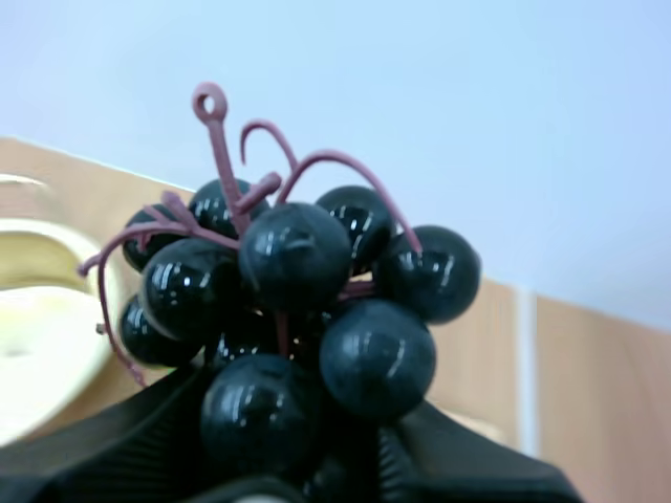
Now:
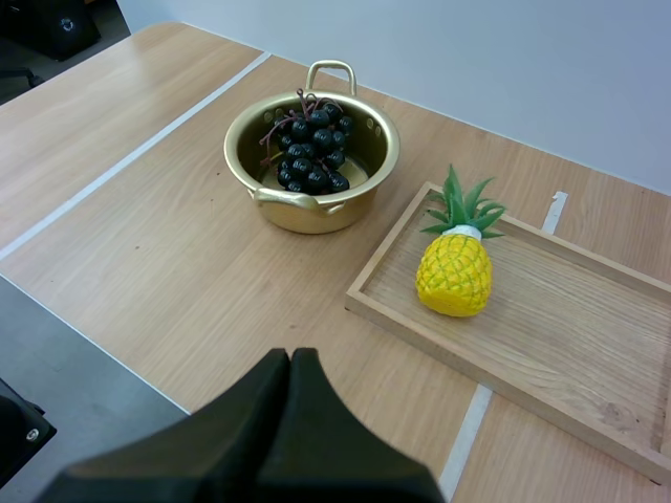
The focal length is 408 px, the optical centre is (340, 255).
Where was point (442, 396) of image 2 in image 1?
out of view
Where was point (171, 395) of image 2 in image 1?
out of view
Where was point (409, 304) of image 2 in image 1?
out of view
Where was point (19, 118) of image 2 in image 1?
out of view
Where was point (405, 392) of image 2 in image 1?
out of view
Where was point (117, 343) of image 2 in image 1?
out of view
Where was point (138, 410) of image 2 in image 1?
out of view
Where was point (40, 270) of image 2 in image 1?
out of view
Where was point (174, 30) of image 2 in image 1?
out of view
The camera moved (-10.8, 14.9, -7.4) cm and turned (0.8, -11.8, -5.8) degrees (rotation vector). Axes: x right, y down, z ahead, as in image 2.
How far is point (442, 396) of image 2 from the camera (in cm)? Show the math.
Match in image 1: out of view, so can't triangulate
Estimated depth ≈ 31.5 cm
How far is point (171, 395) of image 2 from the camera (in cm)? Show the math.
Match in image 1: out of view, so can't triangulate
Estimated depth ≈ 31.4 cm
